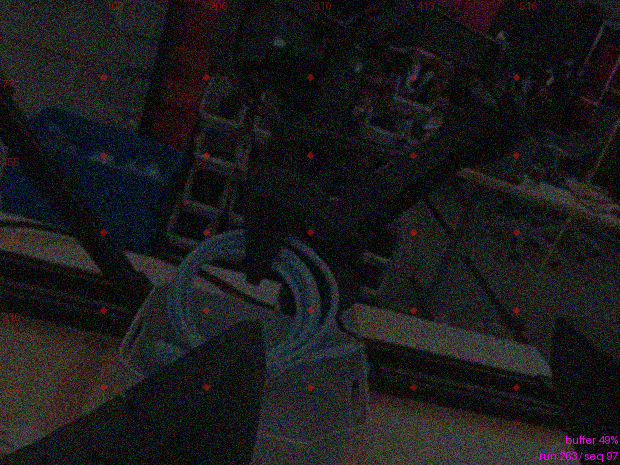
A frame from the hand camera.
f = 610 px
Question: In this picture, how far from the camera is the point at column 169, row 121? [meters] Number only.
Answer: 2.48

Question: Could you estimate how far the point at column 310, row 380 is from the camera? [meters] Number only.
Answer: 0.59

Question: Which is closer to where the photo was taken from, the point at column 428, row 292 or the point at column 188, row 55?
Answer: point at column 188, row 55

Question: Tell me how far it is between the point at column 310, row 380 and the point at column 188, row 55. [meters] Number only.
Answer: 2.04

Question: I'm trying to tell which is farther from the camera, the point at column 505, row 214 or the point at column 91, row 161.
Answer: point at column 505, row 214

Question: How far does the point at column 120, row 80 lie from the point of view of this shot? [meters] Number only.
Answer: 2.64

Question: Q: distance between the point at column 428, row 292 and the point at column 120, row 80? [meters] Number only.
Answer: 1.66

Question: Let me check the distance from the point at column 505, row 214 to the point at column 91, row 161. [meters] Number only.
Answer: 2.88

